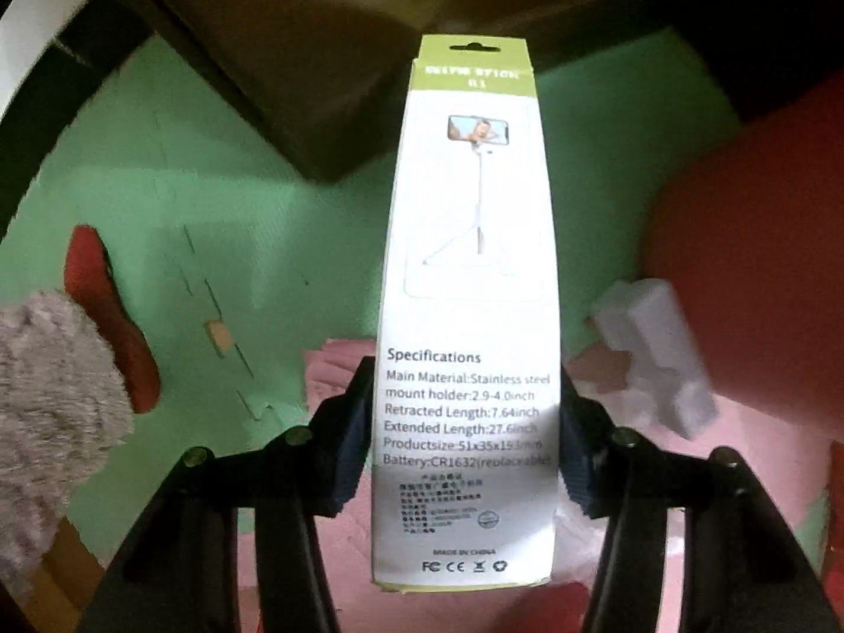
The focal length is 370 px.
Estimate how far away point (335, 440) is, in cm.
7.3
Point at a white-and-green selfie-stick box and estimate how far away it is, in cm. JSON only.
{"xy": [465, 473], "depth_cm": 8.7}
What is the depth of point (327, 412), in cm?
8.5
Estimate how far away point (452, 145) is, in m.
0.12
